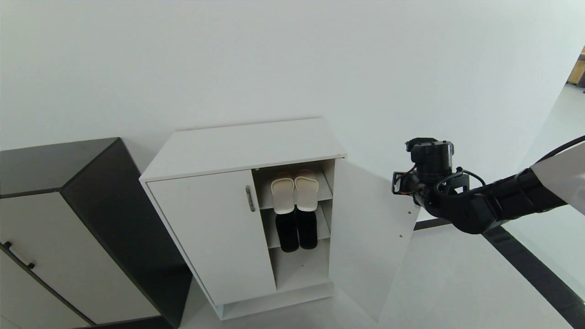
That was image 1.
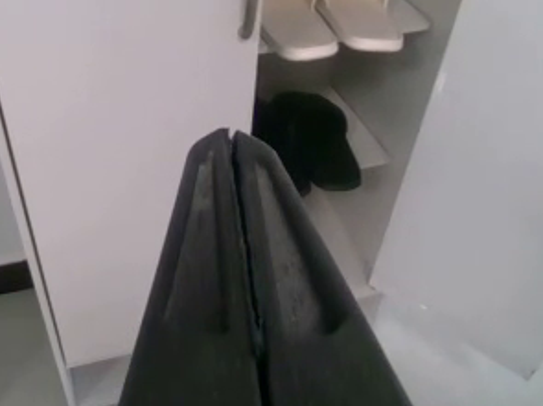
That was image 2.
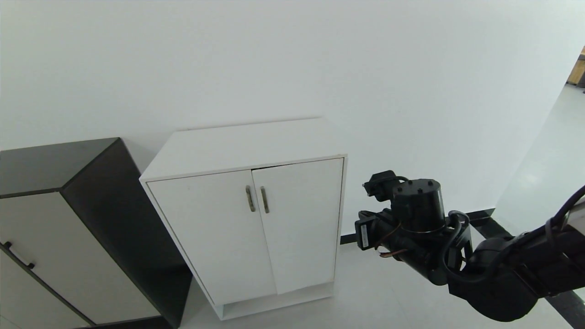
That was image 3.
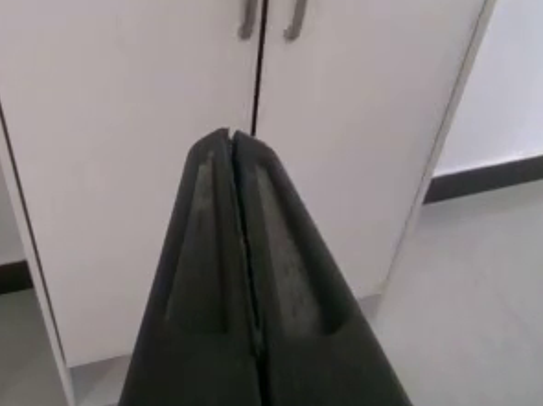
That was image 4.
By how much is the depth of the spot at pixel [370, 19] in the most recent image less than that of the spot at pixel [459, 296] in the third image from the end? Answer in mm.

275 millimeters

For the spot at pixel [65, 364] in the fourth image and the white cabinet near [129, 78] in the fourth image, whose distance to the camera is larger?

The spot at pixel [65, 364] in the fourth image

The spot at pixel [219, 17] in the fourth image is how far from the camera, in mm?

599 millimeters

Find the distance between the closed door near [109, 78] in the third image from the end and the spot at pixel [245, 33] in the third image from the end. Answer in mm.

150 millimeters

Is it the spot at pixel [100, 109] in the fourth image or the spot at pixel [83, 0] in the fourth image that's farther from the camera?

The spot at pixel [100, 109] in the fourth image

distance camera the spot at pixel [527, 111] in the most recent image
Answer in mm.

1388 millimeters

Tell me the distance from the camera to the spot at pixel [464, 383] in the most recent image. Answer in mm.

1139 millimeters

